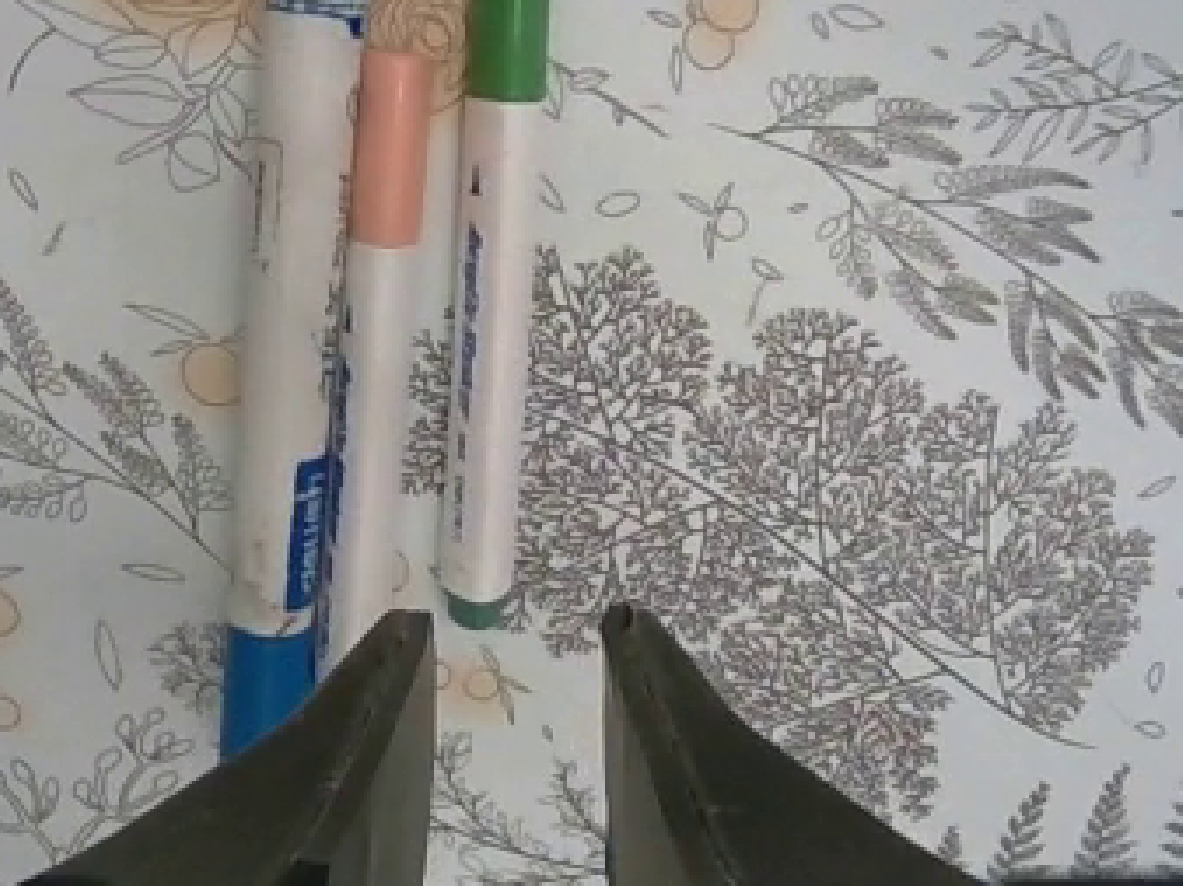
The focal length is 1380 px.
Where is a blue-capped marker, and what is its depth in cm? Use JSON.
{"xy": [313, 5], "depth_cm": 20.5}
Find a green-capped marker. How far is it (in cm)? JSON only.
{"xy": [509, 5], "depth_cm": 21.4}
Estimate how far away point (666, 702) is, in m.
0.112
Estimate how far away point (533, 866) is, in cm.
27.7
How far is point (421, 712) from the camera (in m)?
0.135
